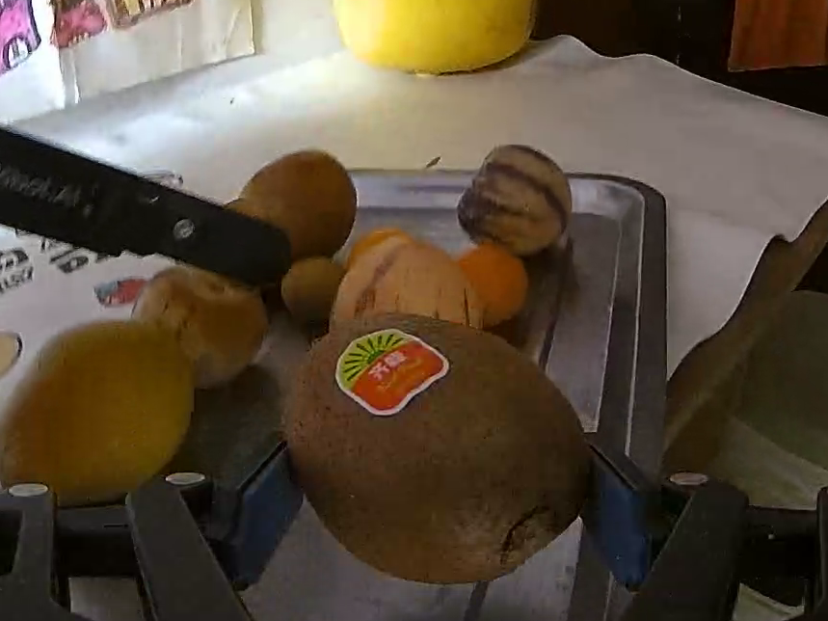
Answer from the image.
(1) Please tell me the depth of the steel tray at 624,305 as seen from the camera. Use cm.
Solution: 27 cm
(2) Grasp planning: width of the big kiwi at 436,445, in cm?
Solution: 5 cm
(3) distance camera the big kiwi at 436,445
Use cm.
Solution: 11 cm
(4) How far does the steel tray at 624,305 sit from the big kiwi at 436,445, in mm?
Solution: 178 mm
